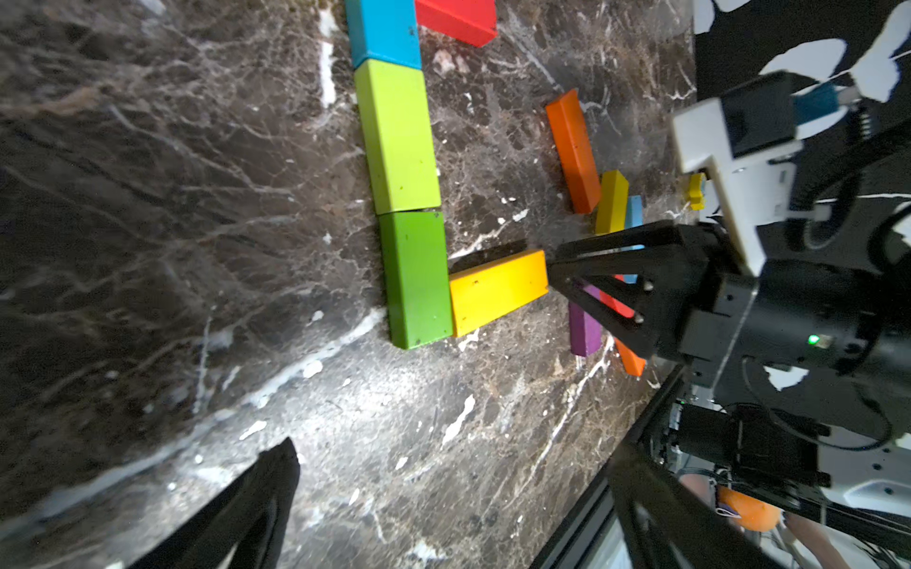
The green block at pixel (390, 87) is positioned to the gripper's left.
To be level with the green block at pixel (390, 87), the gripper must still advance 9.9 cm.
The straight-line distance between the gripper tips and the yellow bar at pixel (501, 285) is 11.1 cm.
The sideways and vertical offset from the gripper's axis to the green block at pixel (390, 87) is 2.5 cm to the left and 9.4 cm up.
